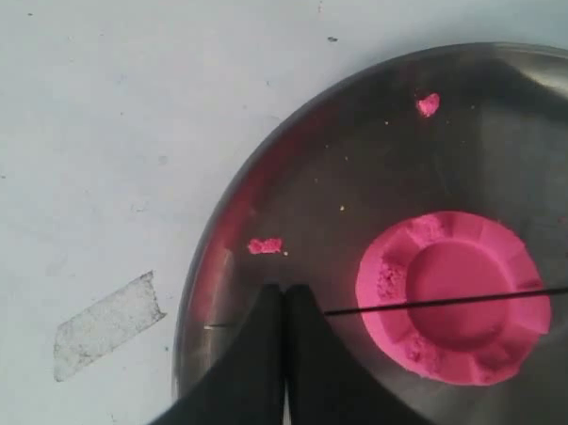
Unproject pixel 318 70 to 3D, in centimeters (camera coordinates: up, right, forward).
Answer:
(6.7, 1.6, 21.7)

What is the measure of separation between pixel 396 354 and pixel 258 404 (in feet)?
0.38

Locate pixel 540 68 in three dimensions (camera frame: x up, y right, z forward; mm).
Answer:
(64, 114, 208)

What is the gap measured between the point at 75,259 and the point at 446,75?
0.594ft

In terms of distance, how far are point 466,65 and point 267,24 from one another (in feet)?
0.31

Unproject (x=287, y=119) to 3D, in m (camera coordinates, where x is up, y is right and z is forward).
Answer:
(0.040, 0.002, 0.198)

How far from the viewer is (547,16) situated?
0.728 ft

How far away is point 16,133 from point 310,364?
0.625 ft

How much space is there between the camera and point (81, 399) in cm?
19.1

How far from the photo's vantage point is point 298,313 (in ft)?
0.33

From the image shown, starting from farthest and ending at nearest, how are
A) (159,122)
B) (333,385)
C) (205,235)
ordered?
(159,122) > (205,235) > (333,385)

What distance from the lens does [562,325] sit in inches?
7.70

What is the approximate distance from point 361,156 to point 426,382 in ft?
0.32

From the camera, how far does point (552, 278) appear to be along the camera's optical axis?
199 millimetres

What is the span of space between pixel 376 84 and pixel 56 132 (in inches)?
5.73

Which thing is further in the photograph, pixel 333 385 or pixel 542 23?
pixel 542 23

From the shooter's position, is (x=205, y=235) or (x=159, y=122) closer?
(x=205, y=235)

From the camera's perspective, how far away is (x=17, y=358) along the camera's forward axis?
0.19m

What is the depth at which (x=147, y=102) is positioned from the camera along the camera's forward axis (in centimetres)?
21.3

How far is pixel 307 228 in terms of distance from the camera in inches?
7.94

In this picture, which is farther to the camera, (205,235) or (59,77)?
(59,77)

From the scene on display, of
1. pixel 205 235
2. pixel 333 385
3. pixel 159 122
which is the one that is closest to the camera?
pixel 333 385

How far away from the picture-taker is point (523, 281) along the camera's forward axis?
179 millimetres
